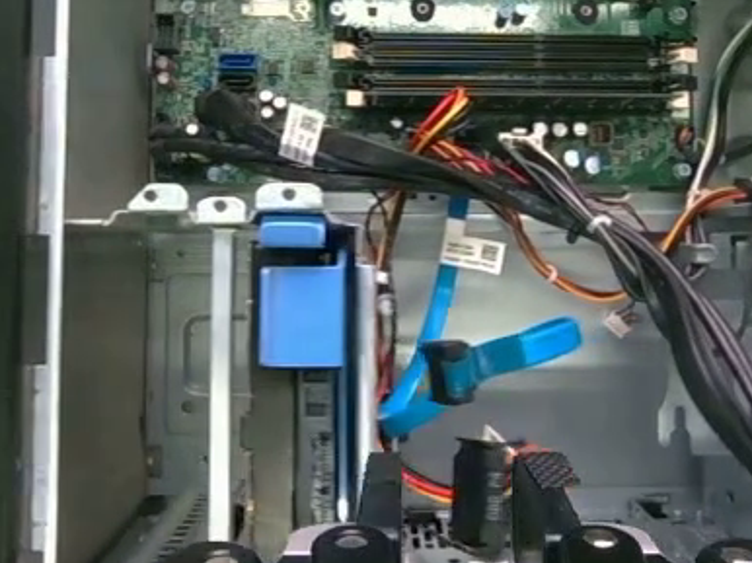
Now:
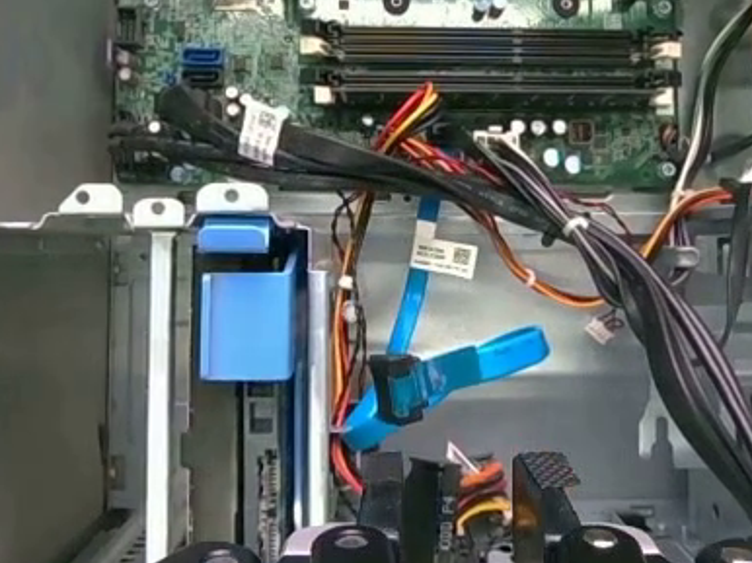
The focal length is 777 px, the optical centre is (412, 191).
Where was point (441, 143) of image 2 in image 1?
[469, 144]
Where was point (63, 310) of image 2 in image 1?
[109, 304]
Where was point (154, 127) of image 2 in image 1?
[192, 129]
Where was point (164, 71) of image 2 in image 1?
[200, 75]
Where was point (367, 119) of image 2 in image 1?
[396, 122]
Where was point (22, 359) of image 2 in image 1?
[77, 350]
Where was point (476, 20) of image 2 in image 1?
[499, 26]
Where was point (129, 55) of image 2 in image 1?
[167, 60]
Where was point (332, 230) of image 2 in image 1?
[366, 228]
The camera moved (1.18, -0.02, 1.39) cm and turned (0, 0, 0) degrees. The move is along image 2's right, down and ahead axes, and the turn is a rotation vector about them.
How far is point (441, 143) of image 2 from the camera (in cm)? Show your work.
Match in image 1: (469, 144)
Lens distortion: small
Corrected for the turn = (469, 144) rotated by (0, 0, 0) degrees = (469, 144)
Parallax in x = 469 - 441 = 28 px
Pixels from centre = 469 - 412 = 57 px
Depth = (focal length * move right - pixels from centre * move ahead) / parallax = (777 * 1.18 - 57 * 1.39) / 28 = (916.86 - 79.23) / 28 = 837.63 / 28 = 29.9 cm
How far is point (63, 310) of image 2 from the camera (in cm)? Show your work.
Match in image 1: (109, 304)
Lens distortion: small
Corrected for the turn = (109, 304) rotated by (0, 0, 0) degrees = (109, 304)
Parallax in x = 109 - 63 = 46 px
Pixels from centre = 109 - 412 = -303 px
Depth = (focal length * move right - pixels from centre * move ahead) / parallax = (777 * 1.18 - (-303) * 1.39) / 46 = (916.86 - (-421.17)) / 46 = 1338.03 / 46 = 29.1 cm
